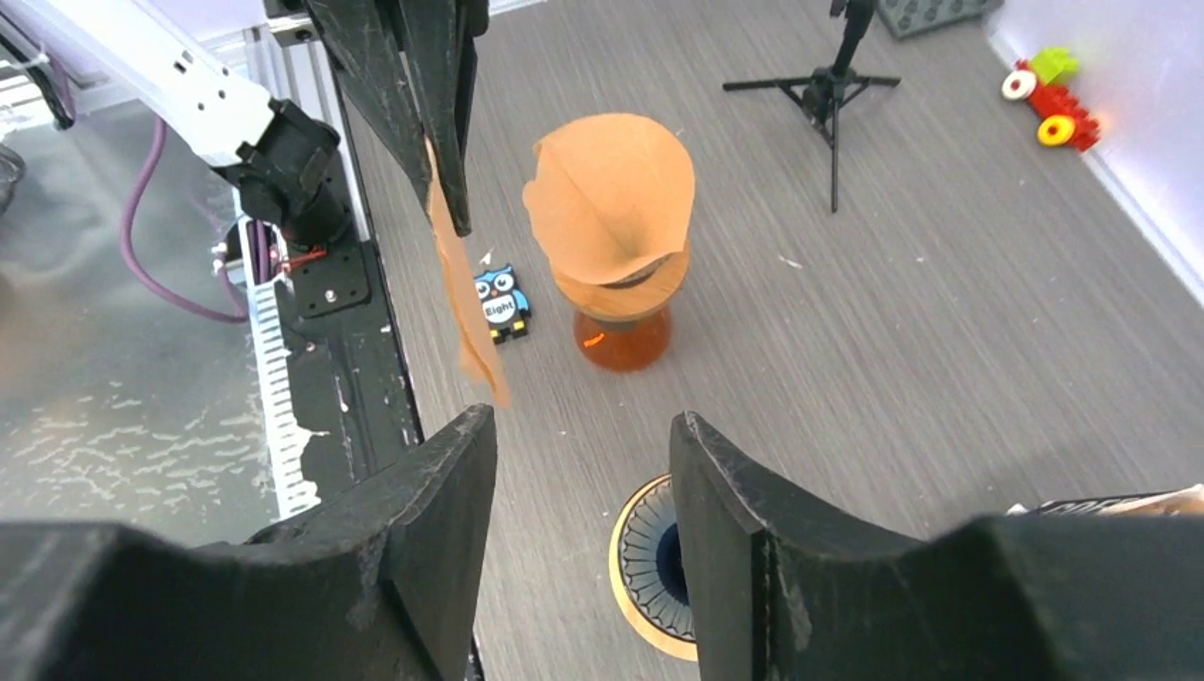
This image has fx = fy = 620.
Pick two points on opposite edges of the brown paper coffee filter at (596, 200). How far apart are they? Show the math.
True size ~ 10.0 cm
Opposite edges: (531, 222), (692, 169)
Size in the image = sqrt((692 - 531)**2 + (222 - 169)**2) = 169 px
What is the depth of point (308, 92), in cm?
69.2
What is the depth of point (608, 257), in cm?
41.9
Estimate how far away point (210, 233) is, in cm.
62.8
